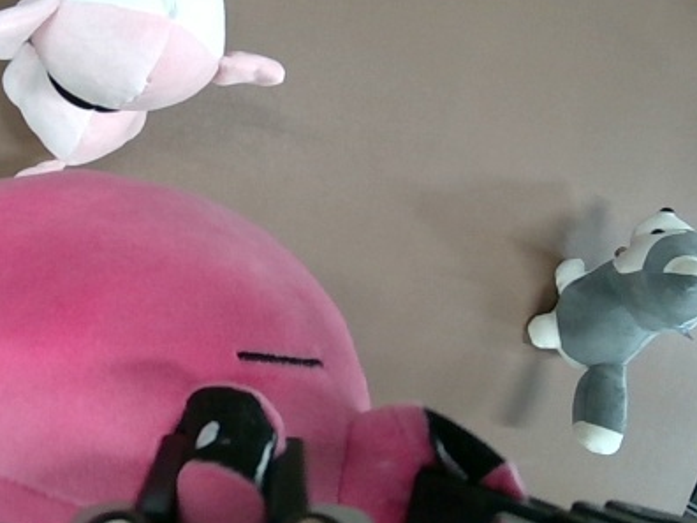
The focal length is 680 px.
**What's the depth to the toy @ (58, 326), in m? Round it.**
0.17 m

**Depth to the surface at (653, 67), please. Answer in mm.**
814 mm

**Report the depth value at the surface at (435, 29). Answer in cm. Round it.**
62 cm

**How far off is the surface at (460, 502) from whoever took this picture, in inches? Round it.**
7 in

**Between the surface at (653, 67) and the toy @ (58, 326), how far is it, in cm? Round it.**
81 cm

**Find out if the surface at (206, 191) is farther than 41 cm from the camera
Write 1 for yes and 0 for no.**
1

